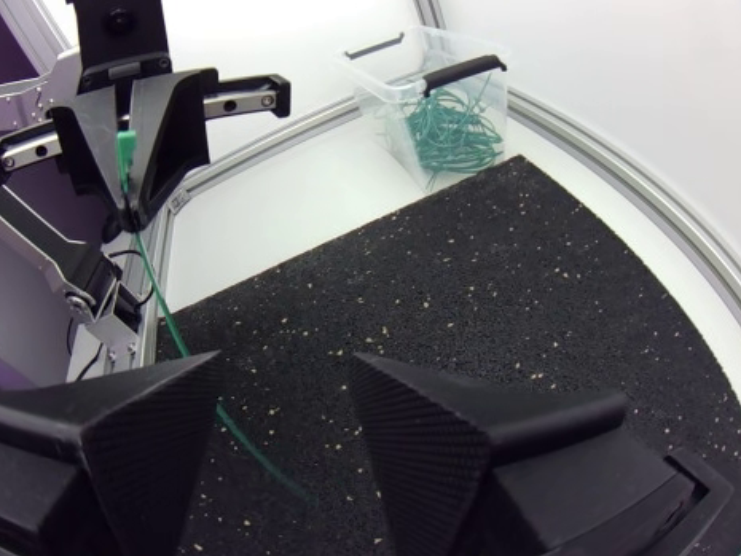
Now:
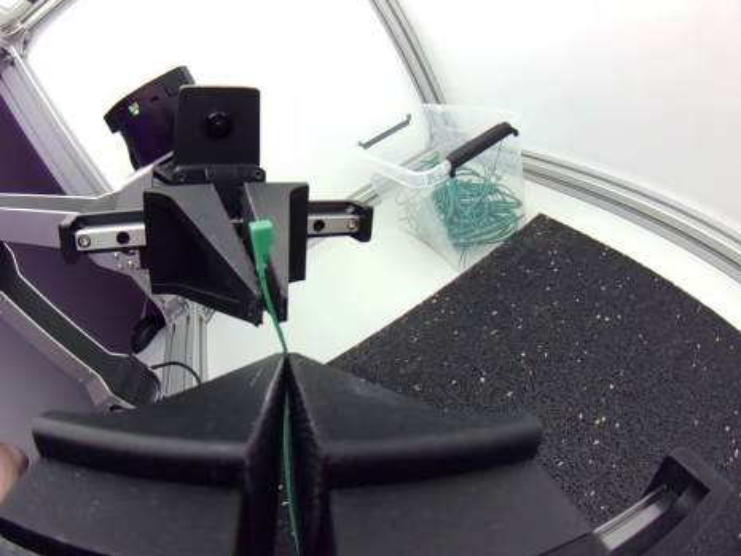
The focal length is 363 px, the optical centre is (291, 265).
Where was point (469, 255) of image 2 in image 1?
[438, 180]
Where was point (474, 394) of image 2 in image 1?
[414, 317]
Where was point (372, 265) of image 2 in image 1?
[342, 172]
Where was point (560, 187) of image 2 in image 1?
[546, 134]
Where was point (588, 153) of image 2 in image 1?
[582, 109]
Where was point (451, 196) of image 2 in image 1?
[429, 119]
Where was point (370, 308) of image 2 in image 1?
[331, 215]
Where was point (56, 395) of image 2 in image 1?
[21, 286]
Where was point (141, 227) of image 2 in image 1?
moved
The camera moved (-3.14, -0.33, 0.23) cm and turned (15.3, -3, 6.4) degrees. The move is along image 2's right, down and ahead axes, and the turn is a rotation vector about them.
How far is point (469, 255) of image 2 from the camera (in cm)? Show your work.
Match in image 1: (438, 180)
Lens distortion: too large to triangulate
Depth by eye ~ 47.4 cm
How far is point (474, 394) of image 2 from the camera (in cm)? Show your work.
Match in image 1: (414, 317)
Lens distortion: too large to triangulate
Depth by eye ~ 31.5 cm
